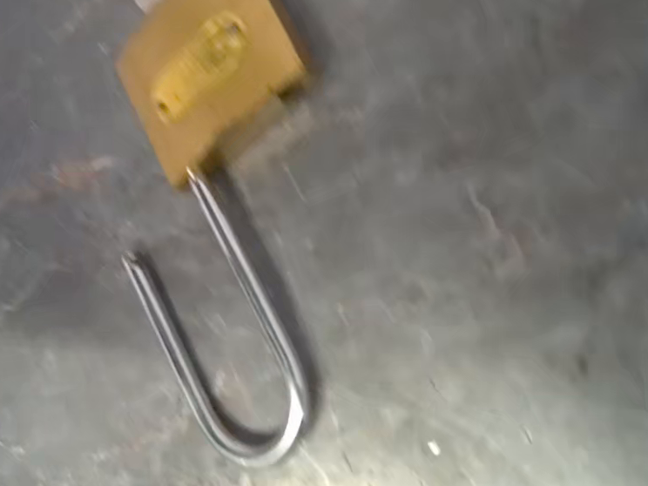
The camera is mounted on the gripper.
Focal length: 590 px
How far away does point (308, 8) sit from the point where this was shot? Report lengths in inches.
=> about 6.7 in
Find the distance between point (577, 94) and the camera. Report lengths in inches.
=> about 5.4 in
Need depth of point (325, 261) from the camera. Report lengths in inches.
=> about 6.7 in
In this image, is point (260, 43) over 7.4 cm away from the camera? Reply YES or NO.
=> YES
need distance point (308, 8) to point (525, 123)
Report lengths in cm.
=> about 7.0 cm
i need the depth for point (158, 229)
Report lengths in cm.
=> about 20.0 cm
